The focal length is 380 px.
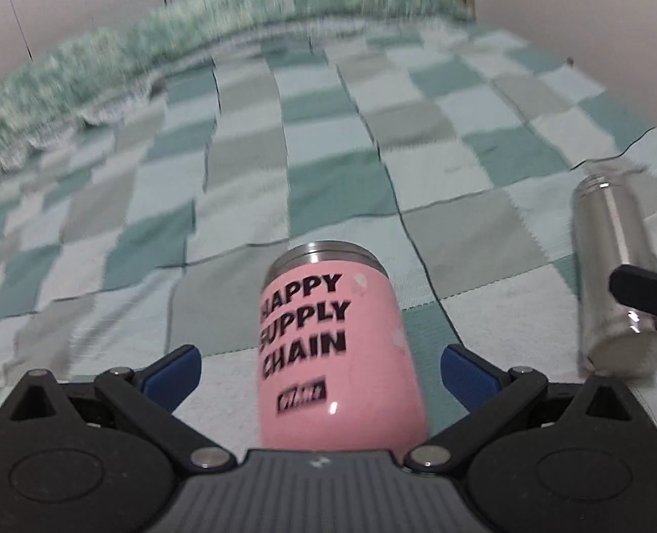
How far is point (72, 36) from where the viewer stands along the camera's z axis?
4.487 ft

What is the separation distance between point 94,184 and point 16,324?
0.792ft

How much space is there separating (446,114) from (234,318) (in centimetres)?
35.4

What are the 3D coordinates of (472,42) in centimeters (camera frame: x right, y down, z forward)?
(28.1, -42.9, 59.6)

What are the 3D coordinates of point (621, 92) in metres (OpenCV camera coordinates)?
(1.220, -0.708, 1.081)

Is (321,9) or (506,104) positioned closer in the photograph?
(506,104)

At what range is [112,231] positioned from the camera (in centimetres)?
37.7

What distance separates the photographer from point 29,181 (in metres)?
0.534

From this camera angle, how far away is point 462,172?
35.3 centimetres

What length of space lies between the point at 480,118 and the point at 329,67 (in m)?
0.299

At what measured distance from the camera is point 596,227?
0.220 m

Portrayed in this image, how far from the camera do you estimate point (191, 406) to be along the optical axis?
229mm

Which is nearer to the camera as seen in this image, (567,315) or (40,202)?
(567,315)

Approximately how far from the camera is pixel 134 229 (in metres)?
0.370

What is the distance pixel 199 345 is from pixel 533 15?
81.19 inches

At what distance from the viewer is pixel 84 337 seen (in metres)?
0.279

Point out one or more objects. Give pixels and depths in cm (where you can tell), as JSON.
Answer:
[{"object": "pink cup", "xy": [340, 352]}, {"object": "checked bed cover", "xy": [324, 161], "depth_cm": 39.6}, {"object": "steel flask", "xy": [600, 254], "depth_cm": 20.6}]
